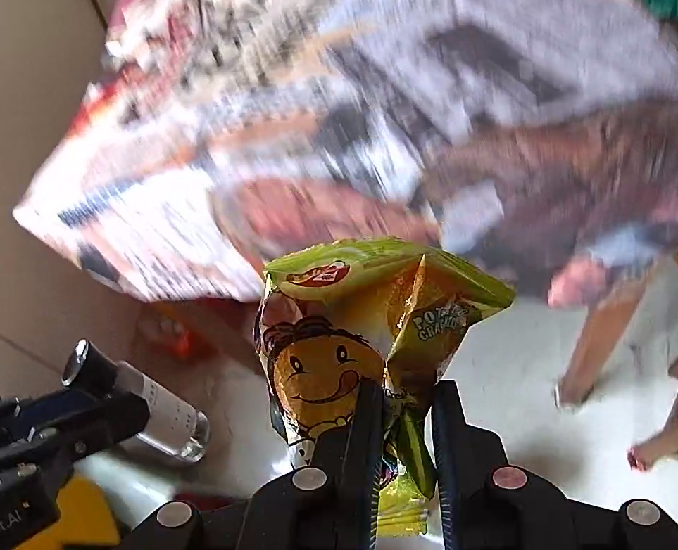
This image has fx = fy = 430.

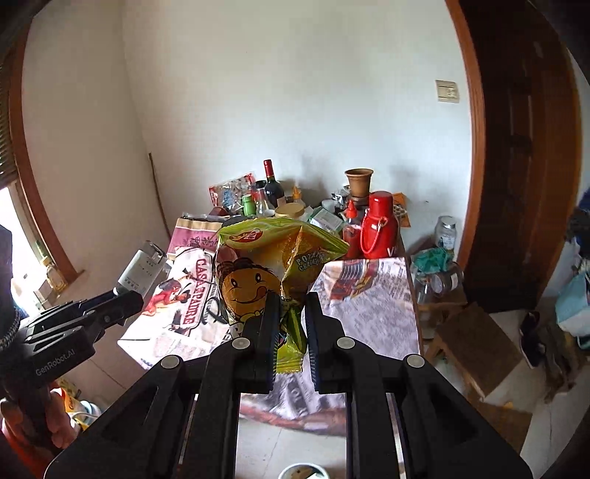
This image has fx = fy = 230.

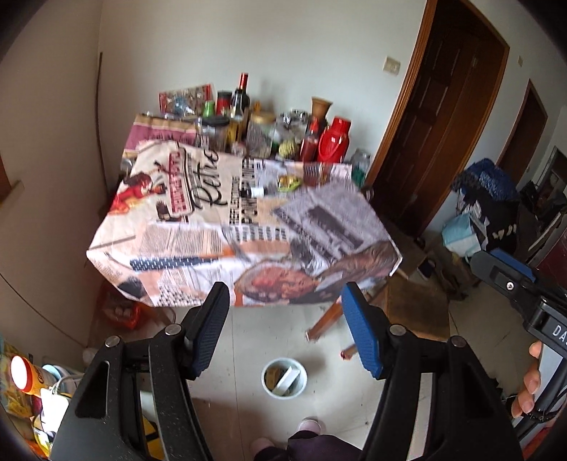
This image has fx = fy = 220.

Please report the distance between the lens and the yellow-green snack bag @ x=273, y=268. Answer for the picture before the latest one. about 12.1 cm
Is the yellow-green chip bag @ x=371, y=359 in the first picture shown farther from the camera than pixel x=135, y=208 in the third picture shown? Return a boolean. false
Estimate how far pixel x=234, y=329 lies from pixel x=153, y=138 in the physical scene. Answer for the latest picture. about 91.4 cm
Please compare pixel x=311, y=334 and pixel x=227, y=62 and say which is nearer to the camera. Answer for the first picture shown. pixel x=311, y=334
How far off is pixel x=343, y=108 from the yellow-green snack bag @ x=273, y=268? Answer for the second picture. about 78.6 cm
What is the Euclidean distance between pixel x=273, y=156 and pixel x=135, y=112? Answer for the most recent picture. about 72.7 cm
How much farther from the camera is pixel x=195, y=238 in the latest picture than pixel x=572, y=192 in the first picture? 19.8 cm
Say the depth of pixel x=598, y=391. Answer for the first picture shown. about 76.8 cm
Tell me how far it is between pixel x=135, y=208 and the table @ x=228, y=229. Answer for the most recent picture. about 26.2 cm
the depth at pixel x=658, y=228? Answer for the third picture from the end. about 25.6 cm
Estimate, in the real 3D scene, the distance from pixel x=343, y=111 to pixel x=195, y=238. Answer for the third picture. about 92.8 cm
